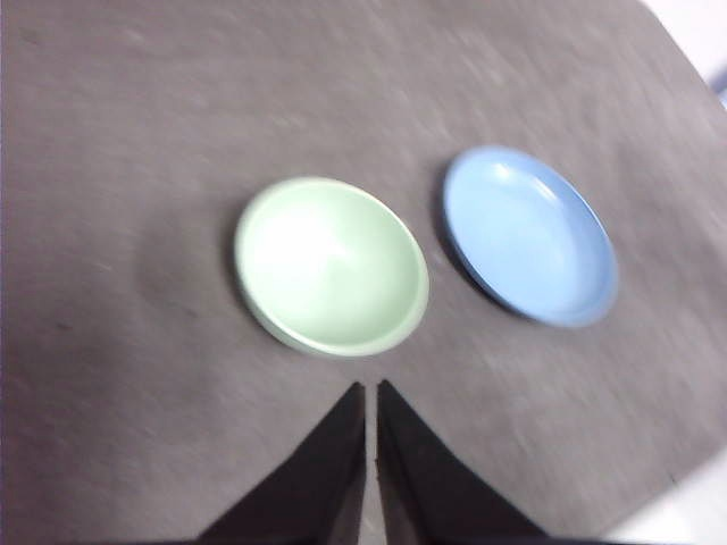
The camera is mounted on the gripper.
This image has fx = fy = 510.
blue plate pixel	(531, 235)
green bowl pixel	(331, 265)
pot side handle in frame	no
